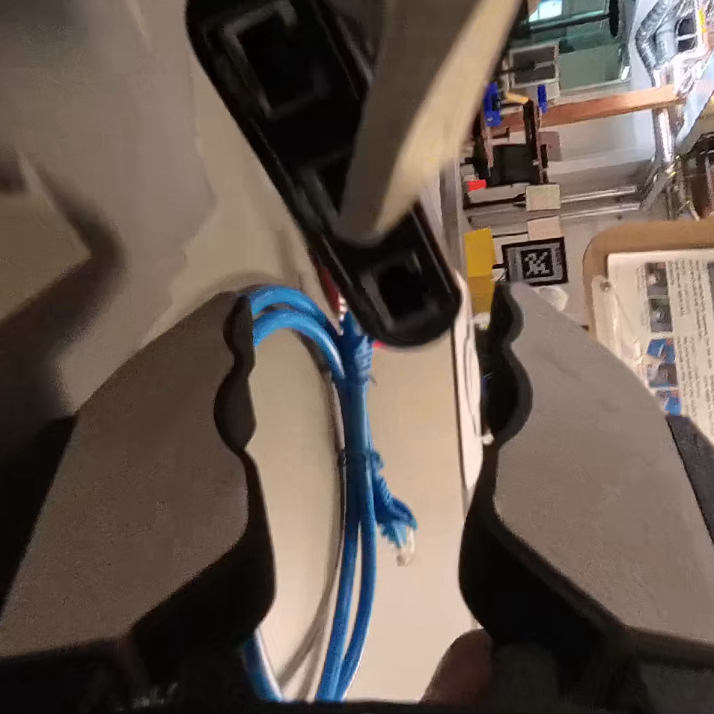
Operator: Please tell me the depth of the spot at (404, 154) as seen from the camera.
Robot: The spot at (404, 154) sits about 8.3 centimeters away.
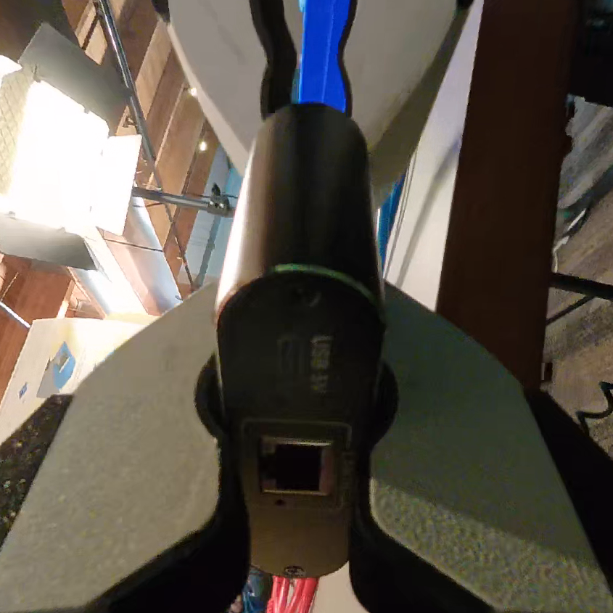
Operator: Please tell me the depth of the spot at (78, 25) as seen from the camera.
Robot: The spot at (78, 25) sits about 468.3 centimeters away.
